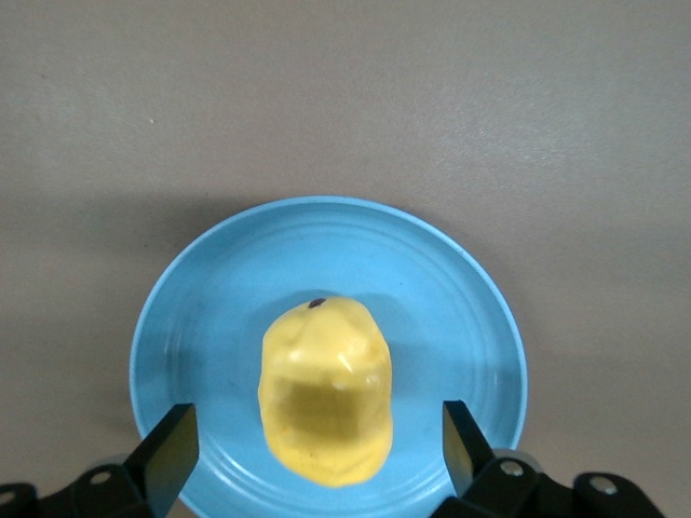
I'm trying to aim at the plate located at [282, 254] — tell me the sideways and up/down shift. -> 2.1 cm left, 5.8 cm up
What's the approach distance from the fingertips to the plate? -> 4.8 cm
